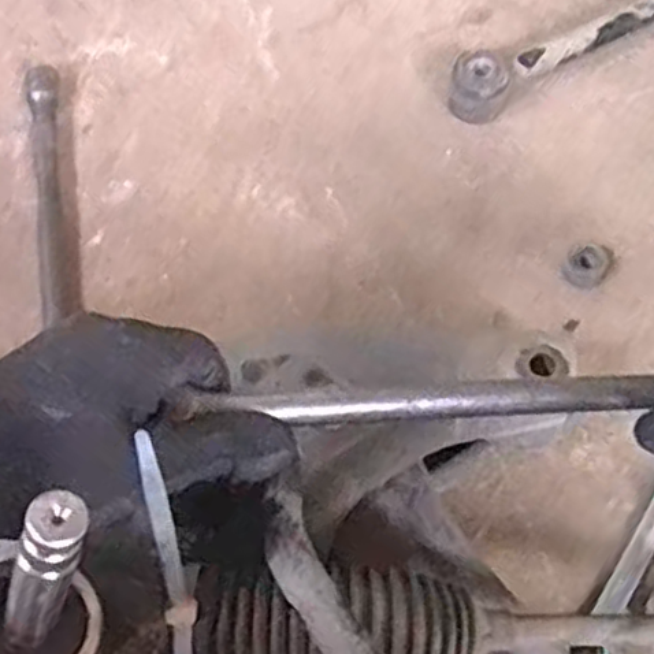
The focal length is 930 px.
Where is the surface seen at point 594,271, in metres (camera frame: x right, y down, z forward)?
(0.166, -0.034, 0.573)

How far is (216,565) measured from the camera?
0.408 m

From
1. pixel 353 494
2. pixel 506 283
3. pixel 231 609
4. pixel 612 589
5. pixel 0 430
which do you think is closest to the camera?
pixel 0 430

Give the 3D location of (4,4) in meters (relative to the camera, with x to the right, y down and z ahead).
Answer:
(-0.232, -0.231, 0.691)

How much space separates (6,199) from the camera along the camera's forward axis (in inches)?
24.54

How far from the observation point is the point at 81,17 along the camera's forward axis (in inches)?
26.72

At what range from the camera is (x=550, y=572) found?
20.29 inches

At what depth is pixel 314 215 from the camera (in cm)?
61.7

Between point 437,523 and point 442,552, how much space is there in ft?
0.051

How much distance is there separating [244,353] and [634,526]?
9.63 inches

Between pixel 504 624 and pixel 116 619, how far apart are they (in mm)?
176

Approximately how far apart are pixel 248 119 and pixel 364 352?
0.221 m

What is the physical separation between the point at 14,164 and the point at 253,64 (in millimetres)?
178

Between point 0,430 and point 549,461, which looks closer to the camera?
point 0,430

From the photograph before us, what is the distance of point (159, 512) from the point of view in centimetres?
34.6

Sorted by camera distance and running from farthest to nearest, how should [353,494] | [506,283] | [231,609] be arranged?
[506,283]
[353,494]
[231,609]

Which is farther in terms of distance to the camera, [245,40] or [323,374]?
[245,40]

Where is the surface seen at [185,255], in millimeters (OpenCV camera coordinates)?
(-91, -45, 604)

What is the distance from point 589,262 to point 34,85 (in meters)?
0.384

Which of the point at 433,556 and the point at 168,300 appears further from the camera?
the point at 168,300

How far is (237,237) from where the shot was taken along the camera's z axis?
2.002 ft

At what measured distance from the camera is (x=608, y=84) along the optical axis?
0.648 meters

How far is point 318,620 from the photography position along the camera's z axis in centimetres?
33.7
